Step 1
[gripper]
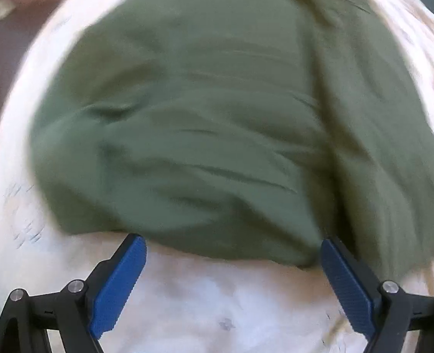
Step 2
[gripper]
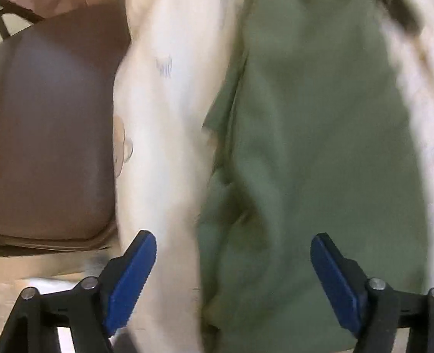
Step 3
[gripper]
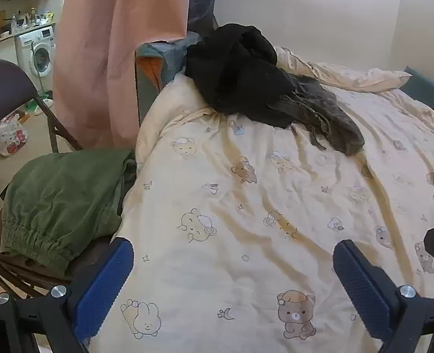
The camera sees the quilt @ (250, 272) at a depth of 11 inches.
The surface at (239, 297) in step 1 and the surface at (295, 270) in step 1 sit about 2 inches from each other.
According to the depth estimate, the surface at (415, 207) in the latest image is 15 inches from the camera.
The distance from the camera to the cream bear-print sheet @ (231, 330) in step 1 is 6 inches.
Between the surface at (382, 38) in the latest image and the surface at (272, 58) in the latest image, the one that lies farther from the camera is the surface at (382, 38) in the latest image.
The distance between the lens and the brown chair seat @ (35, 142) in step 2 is 9 inches.
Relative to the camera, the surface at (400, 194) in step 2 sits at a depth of 7 inches.
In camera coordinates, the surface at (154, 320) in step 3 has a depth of 9 inches.
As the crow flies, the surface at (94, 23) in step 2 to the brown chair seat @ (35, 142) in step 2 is 7 inches.
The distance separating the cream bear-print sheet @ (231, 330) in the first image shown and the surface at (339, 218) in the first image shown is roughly 5 inches.
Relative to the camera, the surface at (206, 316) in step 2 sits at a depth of 7 inches.
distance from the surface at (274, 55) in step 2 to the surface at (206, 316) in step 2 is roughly 9 inches
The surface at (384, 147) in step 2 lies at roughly 7 inches from the camera.
